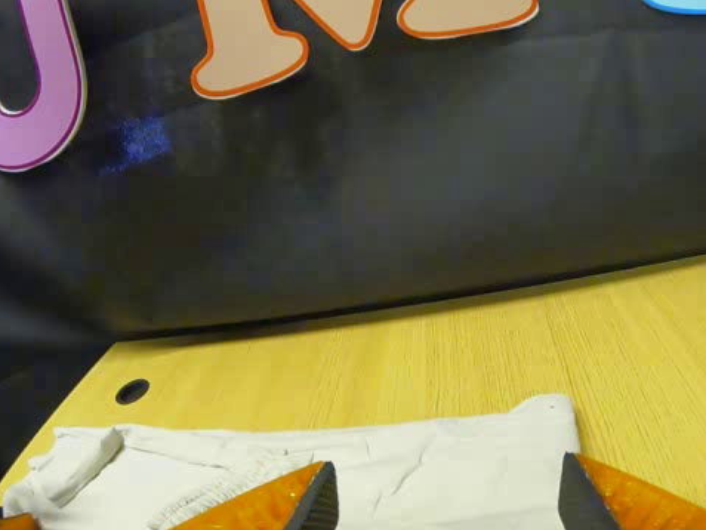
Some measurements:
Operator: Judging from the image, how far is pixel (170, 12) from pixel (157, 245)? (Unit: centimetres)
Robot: 27.6 cm
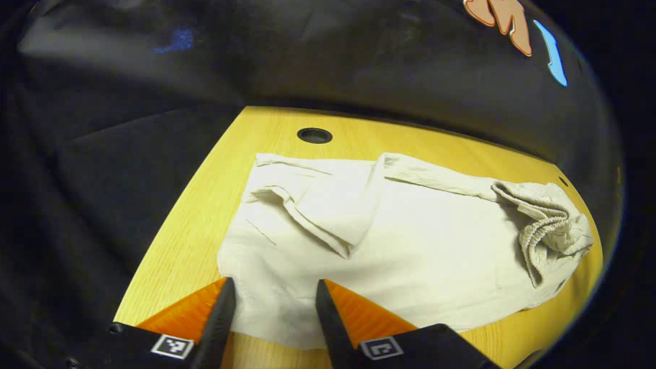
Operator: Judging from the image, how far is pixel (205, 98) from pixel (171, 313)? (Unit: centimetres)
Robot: 38.9 cm
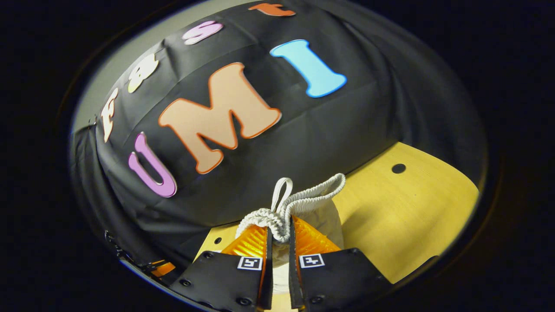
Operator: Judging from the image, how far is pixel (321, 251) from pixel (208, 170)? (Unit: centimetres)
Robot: 42.7 cm
